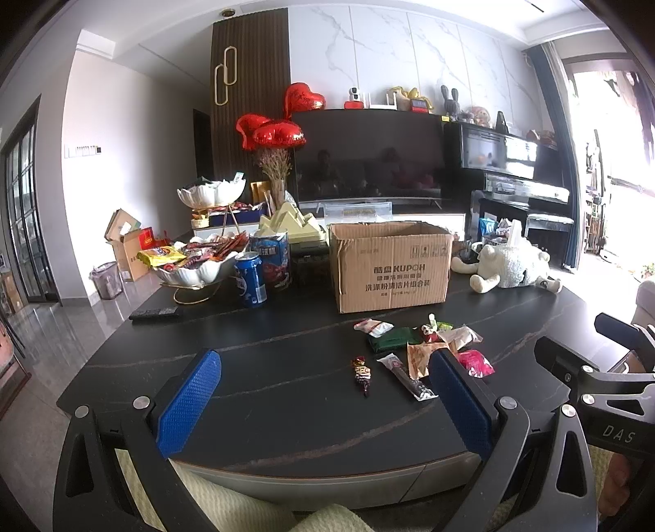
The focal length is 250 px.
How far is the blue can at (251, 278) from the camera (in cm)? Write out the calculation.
Actual span ≈ 5.8 cm
Endpoints: (236, 281), (263, 277)
Span in the image = √((263 - 236)² + (281 - 277)²) = 27 px
Depth = focal length × actual span / span in the image = 250 × 5.8 / 27 = 53.7 cm
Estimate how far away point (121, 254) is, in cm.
175.1
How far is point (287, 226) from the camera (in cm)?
68.5
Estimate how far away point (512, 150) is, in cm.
151.1
